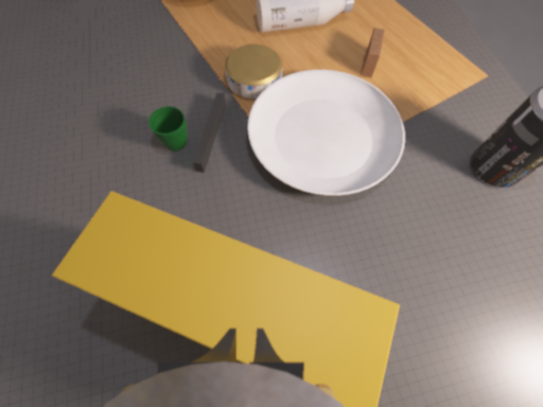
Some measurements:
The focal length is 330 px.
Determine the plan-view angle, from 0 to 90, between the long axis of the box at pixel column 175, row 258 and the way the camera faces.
70°
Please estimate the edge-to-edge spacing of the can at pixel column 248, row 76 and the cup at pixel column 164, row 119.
0.09 m
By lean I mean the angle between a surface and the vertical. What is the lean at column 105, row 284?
90°
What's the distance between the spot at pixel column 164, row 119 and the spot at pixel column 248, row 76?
0.13 m
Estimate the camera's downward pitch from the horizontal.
64°
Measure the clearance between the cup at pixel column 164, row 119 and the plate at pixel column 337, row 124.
0.08 m
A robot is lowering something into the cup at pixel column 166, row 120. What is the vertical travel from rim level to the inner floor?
0.04 m
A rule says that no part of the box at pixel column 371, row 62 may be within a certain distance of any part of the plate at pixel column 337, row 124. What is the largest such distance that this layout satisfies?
0.03 m
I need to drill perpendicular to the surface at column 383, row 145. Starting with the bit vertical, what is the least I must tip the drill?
23°
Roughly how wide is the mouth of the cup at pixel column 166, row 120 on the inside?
0.04 m
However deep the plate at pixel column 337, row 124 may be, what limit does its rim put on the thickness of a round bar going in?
0.21 m
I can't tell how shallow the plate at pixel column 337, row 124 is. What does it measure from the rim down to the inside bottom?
0.02 m
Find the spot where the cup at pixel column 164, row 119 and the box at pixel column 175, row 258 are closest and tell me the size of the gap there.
0.13 m
